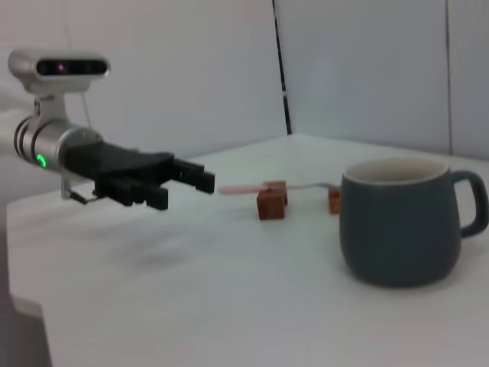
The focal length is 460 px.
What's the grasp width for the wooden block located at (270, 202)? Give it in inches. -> 1.2in or so.
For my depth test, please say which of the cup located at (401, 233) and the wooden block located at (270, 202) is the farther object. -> The wooden block is more distant.
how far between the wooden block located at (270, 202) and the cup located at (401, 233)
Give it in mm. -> 205mm
